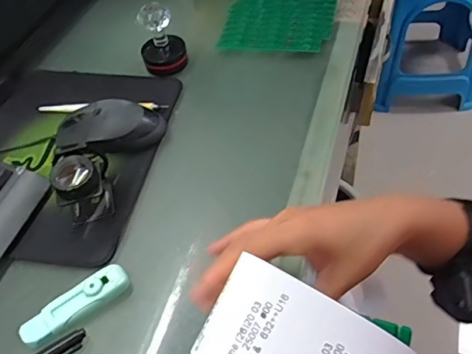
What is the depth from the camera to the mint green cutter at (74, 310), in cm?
37.6
